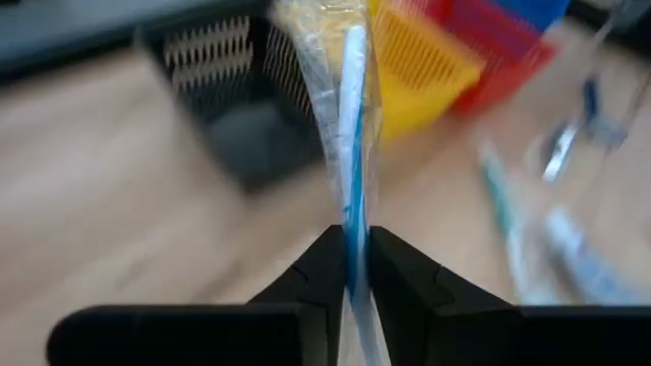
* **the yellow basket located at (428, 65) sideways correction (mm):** right by 81
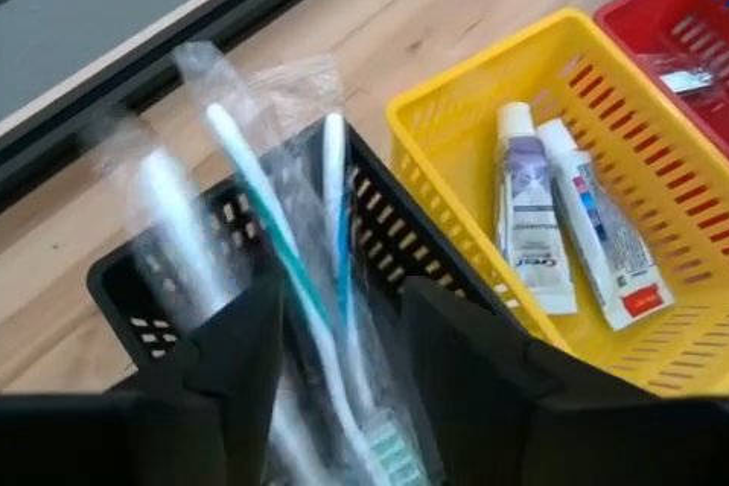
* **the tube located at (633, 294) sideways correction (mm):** right by 144
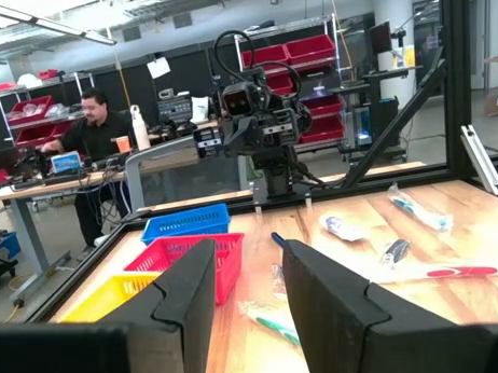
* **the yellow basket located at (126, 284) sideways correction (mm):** left by 135
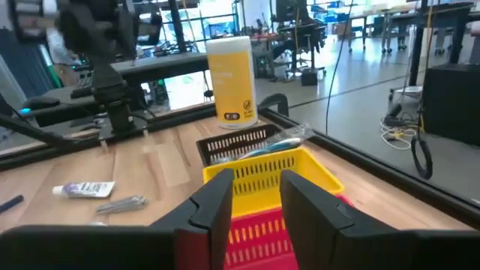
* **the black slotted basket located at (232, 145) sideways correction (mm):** left by 22
